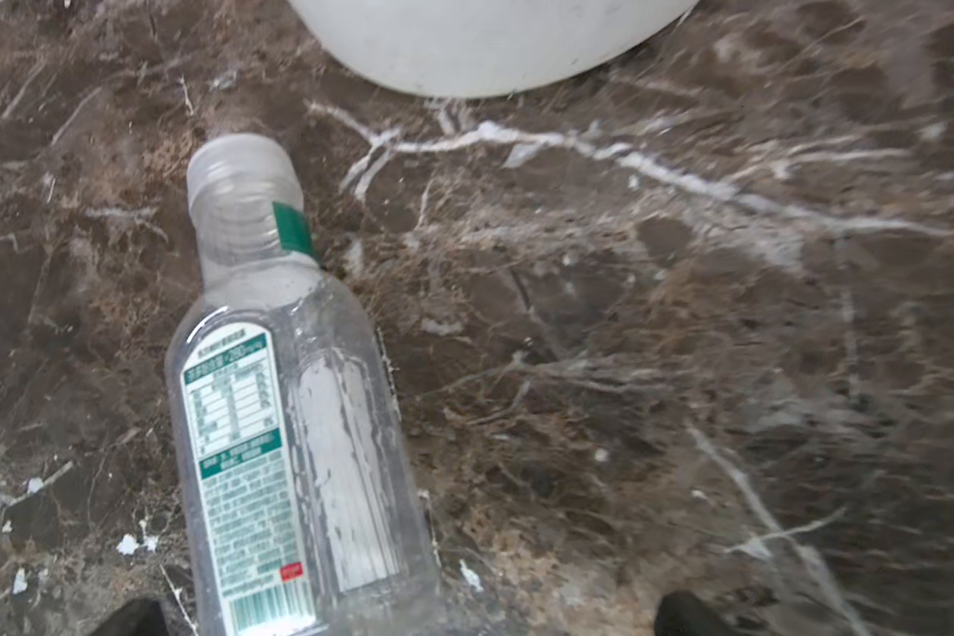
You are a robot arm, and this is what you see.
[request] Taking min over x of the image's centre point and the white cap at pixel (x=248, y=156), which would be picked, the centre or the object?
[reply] The object
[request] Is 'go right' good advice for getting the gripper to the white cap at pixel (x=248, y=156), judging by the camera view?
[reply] No
